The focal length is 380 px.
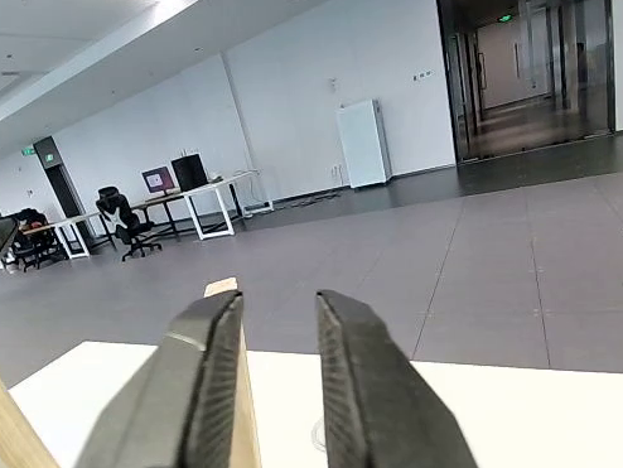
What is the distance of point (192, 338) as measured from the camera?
67 millimetres

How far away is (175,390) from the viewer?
0.190ft

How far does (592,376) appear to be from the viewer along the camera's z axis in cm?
36.8

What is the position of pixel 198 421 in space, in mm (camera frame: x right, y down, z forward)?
(-18, 29, 56)

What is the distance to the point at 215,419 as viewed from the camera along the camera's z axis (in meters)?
0.06

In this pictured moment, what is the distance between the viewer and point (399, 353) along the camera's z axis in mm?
70

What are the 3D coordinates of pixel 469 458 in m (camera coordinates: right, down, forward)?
(0.023, 0.033, 0.055)

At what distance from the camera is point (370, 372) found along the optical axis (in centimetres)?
6.4

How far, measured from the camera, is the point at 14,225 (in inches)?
10.56

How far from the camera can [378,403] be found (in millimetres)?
59

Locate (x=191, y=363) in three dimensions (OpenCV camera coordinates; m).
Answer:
(-0.021, 0.022, 0.063)

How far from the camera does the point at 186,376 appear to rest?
6.0cm
